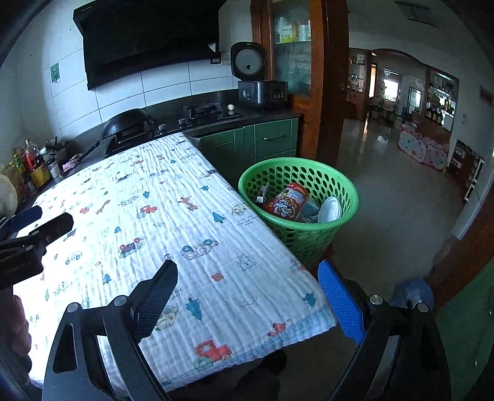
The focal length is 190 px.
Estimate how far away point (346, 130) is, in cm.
335.8
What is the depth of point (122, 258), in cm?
24.9
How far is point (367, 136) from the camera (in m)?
3.113
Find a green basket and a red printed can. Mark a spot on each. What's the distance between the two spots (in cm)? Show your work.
Green basket: pixel (307, 241), depth ≈ 35.8 cm
Red printed can: pixel (287, 205), depth ≈ 38.3 cm
Difference across the image ≈ 8.1 cm
Depth difference = 38.3 - 35.8 = 2.5 cm
Total distance = sqrt(difference across the image^2 + depth difference^2) = sqrt(8.1^2 + 2.5^2) = 8.5 cm
